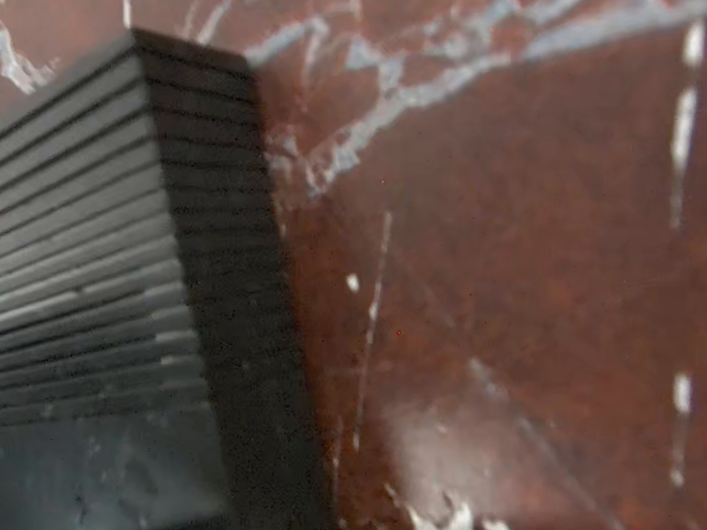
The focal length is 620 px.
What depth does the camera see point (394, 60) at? 9.5 cm
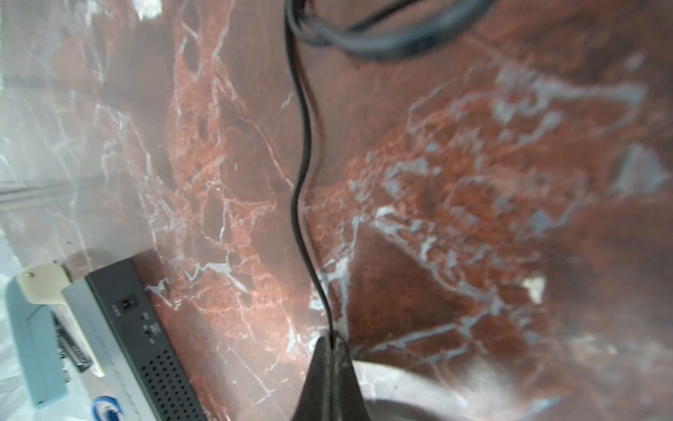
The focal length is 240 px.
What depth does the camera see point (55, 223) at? 25.8 cm
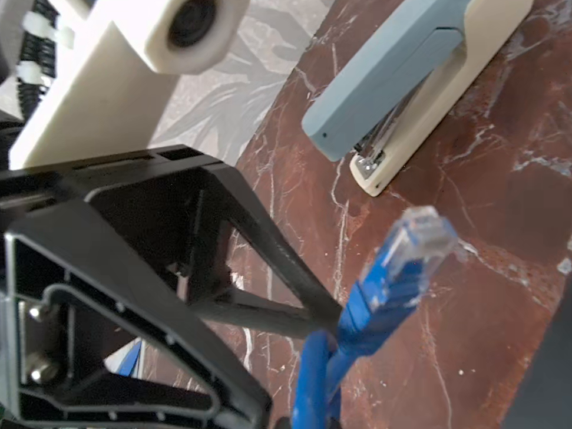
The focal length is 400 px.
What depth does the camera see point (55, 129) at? 12.7 cm
